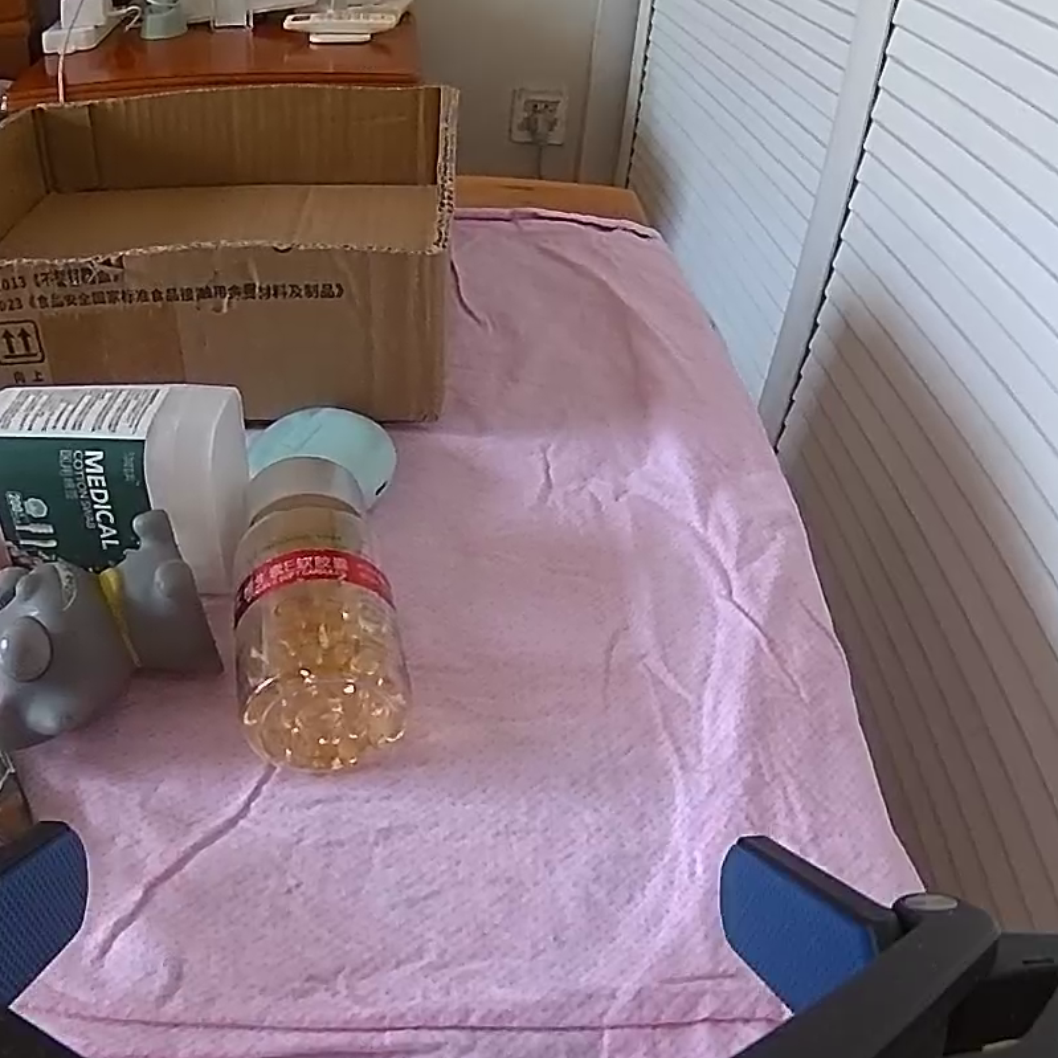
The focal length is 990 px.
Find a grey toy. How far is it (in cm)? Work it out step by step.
Location: (68, 641)
Edge pixels: (53, 561), (110, 704)
Size in the image = sqrt((110 - 53)^2 + (704 - 561)^2) = 154 px
Actual size ≈ 4.4 cm
Distance from the camera = focal length * actual size / size in the image = 990 * 4.4 / 154 = 28.3 cm
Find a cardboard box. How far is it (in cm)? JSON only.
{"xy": [105, 265], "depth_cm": 32.7}
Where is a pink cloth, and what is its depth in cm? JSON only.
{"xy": [487, 916], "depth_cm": 24.3}
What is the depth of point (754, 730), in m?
0.276
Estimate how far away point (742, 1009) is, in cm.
21.8
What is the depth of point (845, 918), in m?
0.096
